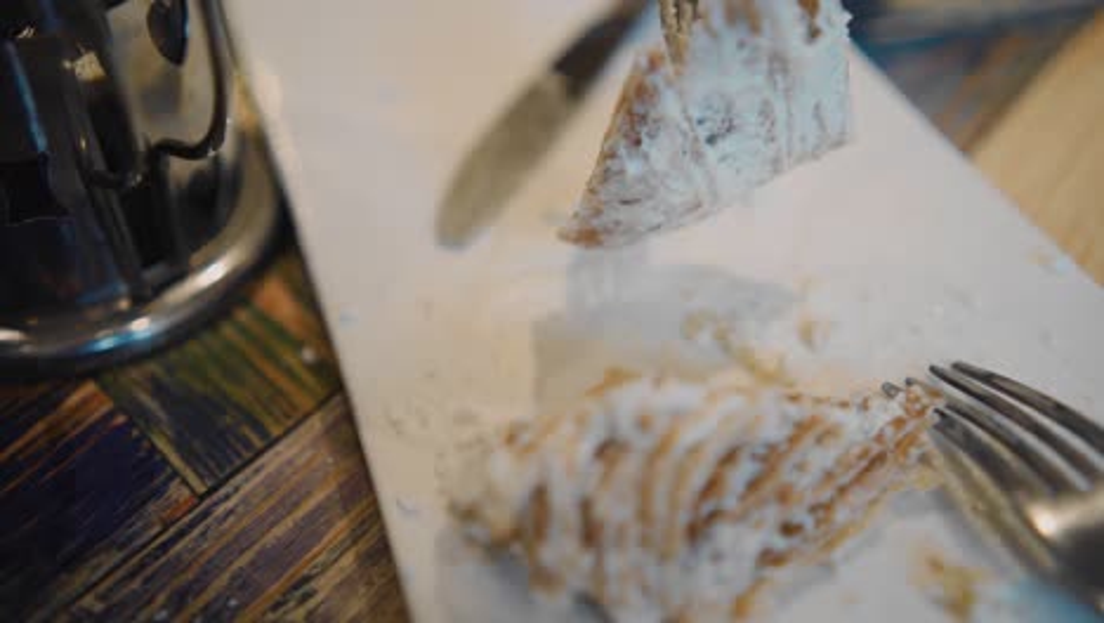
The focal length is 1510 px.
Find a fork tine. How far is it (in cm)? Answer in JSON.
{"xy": [1015, 447], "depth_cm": 37.7}
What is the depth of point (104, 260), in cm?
40.0
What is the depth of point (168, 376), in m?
0.407
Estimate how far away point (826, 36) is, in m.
0.377
